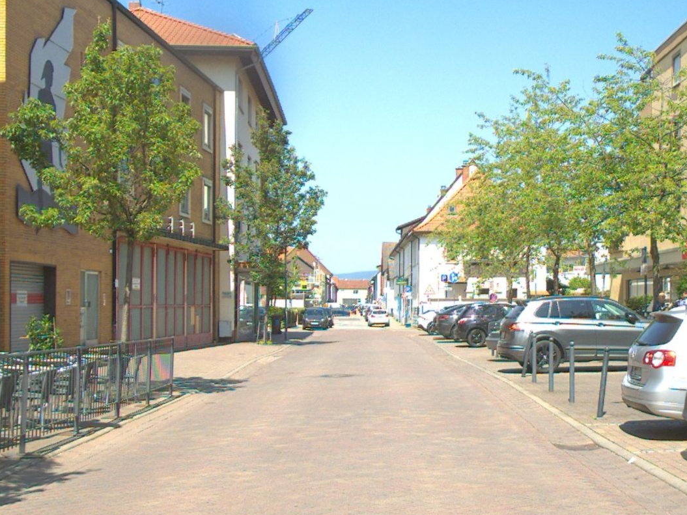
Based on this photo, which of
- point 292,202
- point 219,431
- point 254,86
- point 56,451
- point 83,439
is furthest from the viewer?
point 254,86

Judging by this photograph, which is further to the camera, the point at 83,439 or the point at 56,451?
the point at 83,439

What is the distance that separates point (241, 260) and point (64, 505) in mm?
38937

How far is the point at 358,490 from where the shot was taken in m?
8.58

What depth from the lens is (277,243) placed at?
138ft

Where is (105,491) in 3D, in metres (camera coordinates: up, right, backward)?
(-1.92, -2.05, -9.13)

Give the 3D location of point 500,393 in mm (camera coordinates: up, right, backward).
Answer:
(-2293, 2766, -18379)

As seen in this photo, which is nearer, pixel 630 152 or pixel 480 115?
pixel 630 152

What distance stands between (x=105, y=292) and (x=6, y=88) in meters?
7.78

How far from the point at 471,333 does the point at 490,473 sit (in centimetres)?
3046

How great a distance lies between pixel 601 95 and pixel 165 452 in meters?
21.1

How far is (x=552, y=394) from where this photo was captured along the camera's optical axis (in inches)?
694

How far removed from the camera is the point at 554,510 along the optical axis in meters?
7.91

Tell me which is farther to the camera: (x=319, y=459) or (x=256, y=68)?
(x=256, y=68)

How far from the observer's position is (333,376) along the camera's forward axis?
78.6 ft

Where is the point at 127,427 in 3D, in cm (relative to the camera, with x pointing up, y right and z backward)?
(-220, -292, -1444)

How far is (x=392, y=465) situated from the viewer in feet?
33.2

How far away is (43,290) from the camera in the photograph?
27.4m

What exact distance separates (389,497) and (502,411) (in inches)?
291

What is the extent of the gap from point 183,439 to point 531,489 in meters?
5.24

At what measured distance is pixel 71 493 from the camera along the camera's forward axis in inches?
354

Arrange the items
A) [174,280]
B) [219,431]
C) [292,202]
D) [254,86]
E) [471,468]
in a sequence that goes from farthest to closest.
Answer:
[254,86], [292,202], [174,280], [219,431], [471,468]

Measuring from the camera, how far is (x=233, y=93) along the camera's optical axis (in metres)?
44.9
